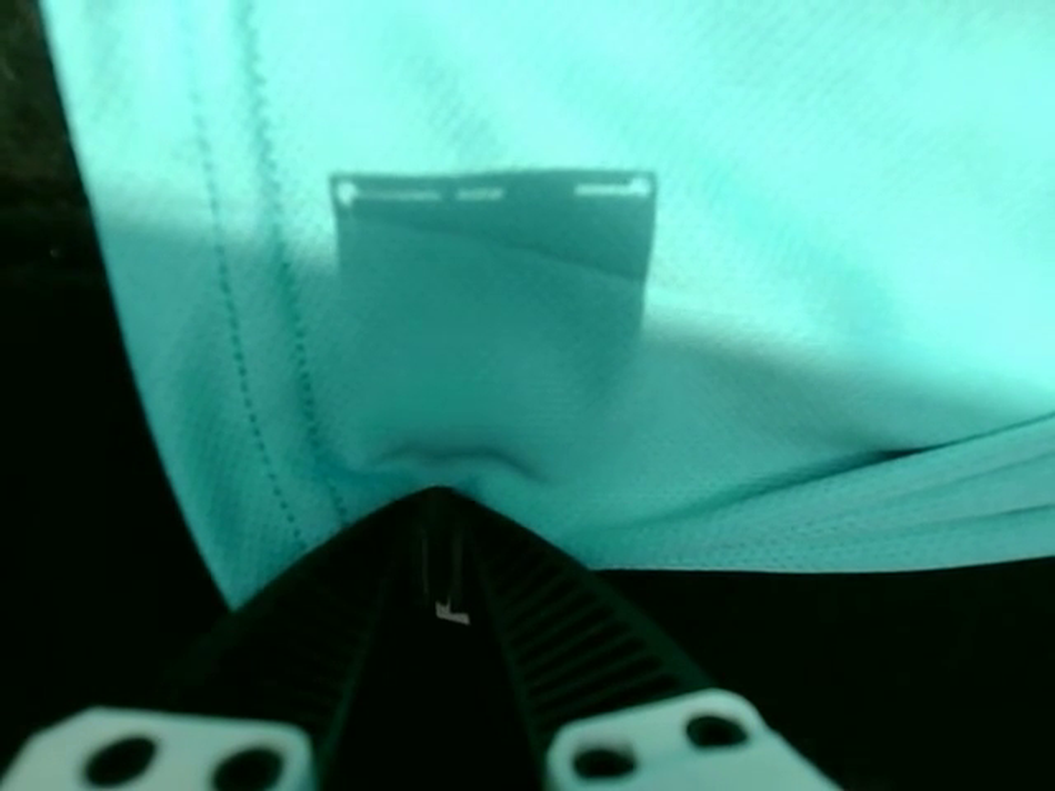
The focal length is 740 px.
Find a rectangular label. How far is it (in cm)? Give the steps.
Position in the image: (495, 231)
Edges: (320, 328), (640, 328)
Apparent size = 640 - 320 = 320 px
Physical size ≈ 4.8 cm
Distance = focal length · physical size / apparent size = 740 · 4.8 / 320 = 11.1 cm
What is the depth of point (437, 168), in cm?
10.4
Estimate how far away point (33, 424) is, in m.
0.114
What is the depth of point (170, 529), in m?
0.123
